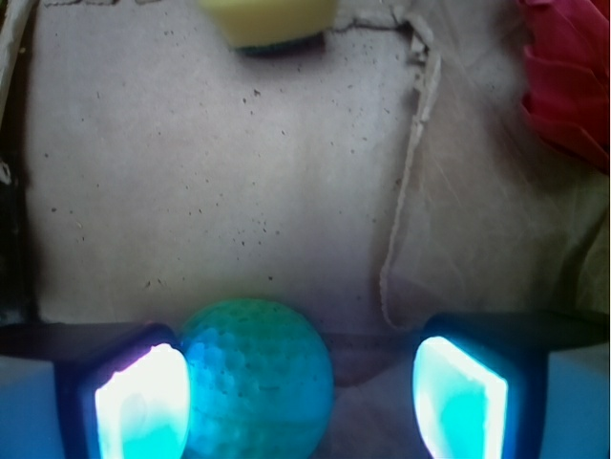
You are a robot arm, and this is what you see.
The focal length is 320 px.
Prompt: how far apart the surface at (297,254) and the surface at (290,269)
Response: About 0.2 inches.

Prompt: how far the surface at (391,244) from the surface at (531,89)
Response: About 1.9 inches.

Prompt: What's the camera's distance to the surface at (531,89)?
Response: About 2.4 inches.

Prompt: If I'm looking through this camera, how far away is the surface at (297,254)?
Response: About 3.5 inches.

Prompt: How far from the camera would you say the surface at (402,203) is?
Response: About 3.3 inches.

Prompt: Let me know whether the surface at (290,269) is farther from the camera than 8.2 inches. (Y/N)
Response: N.

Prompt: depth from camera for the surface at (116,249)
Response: About 3.3 inches.

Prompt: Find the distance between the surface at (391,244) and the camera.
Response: About 3.4 inches.

